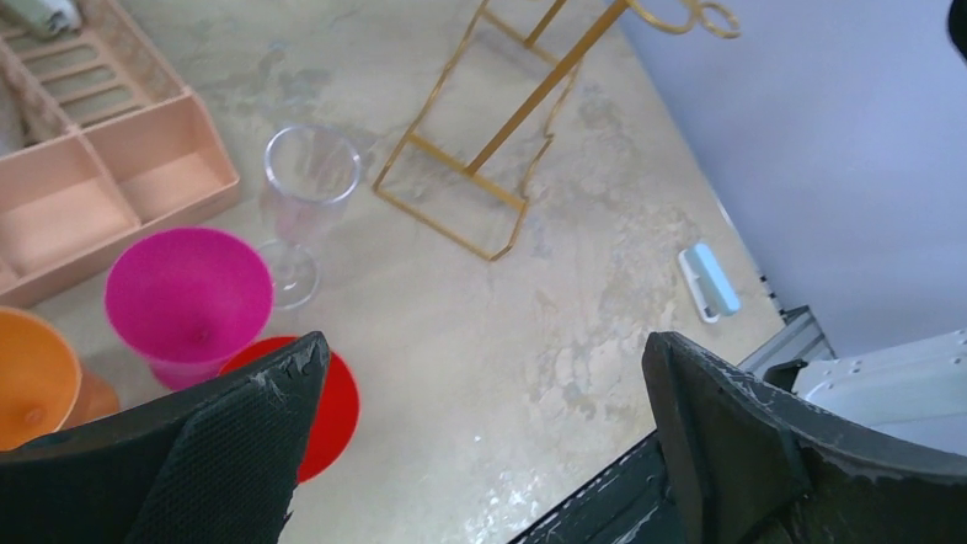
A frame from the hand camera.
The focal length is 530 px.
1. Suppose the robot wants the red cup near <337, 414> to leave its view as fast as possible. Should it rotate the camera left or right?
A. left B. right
B.
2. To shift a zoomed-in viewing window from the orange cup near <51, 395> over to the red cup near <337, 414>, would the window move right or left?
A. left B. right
B.
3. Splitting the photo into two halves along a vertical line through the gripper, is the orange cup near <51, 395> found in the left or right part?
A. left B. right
A.
